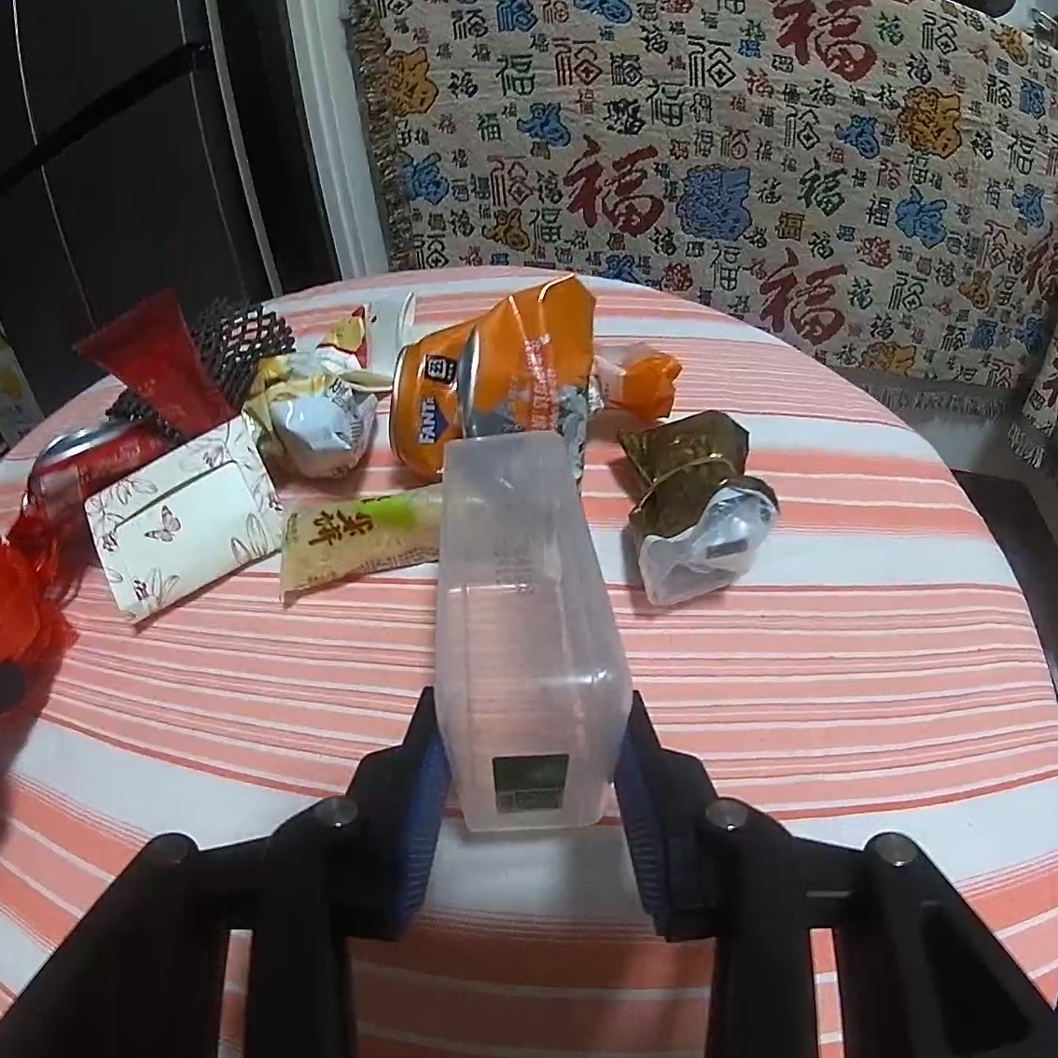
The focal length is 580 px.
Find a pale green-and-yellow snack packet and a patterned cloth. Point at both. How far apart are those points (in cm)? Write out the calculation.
Pale green-and-yellow snack packet: at (362, 541), depth: about 19.1 cm
Patterned cloth: at (726, 139), depth: about 49.3 cm
Offset in the image plane: about 53.4 cm
Depth offset = 49.3 - 19.1 = 30.2 cm
Straight-line distance = sqrt(offset in the image plane^2 + depth offset^2) = sqrt(53.4^2 + 30.2^2) = 61.3 cm
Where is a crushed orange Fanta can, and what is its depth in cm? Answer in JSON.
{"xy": [438, 410], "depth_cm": 20.0}
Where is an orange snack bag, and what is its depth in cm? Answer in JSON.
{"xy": [539, 343], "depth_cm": 18.5}
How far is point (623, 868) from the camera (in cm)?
12.8
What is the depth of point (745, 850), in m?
0.068
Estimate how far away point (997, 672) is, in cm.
14.9
